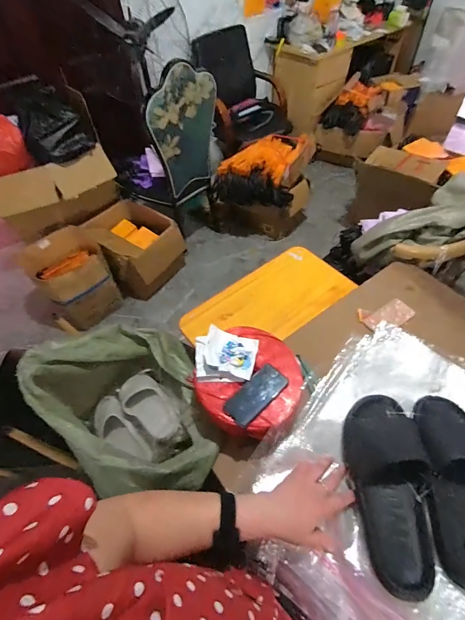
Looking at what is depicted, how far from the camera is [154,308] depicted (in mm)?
2062

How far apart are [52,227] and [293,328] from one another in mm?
2075

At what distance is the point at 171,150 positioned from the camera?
1702mm

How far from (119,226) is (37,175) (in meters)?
0.550

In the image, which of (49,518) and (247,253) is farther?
(247,253)

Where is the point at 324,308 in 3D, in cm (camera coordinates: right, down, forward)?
(32.7, -0.6, 111.8)

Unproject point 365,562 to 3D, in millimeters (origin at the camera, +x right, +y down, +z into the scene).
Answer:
(196, 373, 462)

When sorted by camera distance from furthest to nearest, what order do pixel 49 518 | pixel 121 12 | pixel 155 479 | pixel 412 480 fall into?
pixel 121 12, pixel 155 479, pixel 412 480, pixel 49 518

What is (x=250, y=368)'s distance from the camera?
805 millimetres

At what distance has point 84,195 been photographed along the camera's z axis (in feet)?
6.887

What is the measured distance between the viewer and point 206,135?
1.829 m

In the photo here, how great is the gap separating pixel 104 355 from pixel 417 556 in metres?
0.820

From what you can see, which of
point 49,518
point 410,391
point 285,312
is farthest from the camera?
point 285,312

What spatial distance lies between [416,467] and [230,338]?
491 millimetres

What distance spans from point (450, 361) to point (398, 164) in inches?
84.75

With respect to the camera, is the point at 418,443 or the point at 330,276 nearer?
the point at 418,443

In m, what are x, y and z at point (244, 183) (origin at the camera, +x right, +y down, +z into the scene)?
(0.080, -0.862, 2.148)

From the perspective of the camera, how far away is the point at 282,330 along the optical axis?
41.14 inches

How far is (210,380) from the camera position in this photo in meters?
0.797

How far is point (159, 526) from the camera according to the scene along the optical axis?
0.397 meters

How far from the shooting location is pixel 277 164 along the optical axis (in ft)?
6.955

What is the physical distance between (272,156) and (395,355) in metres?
1.925

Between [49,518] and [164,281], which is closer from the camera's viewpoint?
[49,518]
